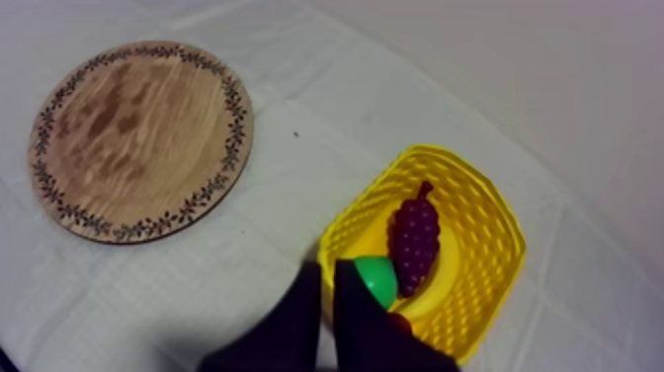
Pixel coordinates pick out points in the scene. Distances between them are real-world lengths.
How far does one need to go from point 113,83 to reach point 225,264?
29.5 centimetres

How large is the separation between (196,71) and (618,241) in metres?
0.70

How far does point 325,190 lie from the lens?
44.8 centimetres

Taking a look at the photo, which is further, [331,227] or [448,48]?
[448,48]

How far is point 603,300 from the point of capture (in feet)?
1.53

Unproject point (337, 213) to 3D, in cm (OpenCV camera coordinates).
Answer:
(-0.6, 2.9, 43.9)

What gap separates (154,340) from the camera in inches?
12.78

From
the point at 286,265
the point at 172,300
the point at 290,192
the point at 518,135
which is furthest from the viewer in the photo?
the point at 518,135

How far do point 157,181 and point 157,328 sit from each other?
6.44 inches

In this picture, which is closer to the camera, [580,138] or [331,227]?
[331,227]

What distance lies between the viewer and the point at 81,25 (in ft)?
1.53

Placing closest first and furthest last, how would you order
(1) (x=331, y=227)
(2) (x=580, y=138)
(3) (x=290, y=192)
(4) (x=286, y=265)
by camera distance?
(1) (x=331, y=227), (4) (x=286, y=265), (3) (x=290, y=192), (2) (x=580, y=138)

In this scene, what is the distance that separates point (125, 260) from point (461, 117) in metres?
0.49

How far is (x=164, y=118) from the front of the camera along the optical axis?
0.44 meters

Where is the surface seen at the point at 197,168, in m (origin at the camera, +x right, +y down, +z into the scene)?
(-0.165, -0.021, 0.414)

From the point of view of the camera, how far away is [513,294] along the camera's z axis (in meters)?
0.44

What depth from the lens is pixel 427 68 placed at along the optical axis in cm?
57.8

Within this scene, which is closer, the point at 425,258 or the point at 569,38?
the point at 425,258

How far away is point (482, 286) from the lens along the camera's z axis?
1.251 feet

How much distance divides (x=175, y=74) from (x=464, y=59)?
41.8 cm

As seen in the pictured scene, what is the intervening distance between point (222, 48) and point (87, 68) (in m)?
0.20

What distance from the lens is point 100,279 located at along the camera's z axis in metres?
0.33

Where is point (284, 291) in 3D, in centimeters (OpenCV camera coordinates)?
(-6.0, 10.6, 38.0)
